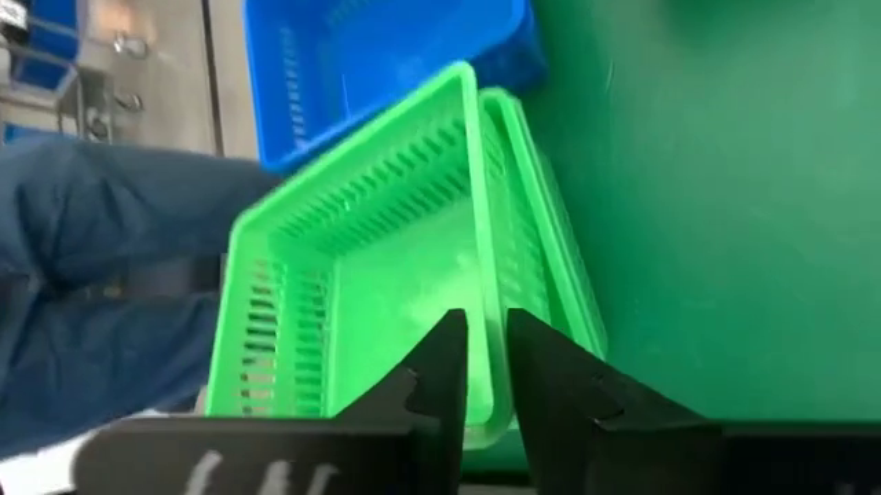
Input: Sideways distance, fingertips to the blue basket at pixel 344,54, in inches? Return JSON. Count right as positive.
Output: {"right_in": -3.0}
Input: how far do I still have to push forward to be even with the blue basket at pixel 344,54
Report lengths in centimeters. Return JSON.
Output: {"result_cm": 22.7}
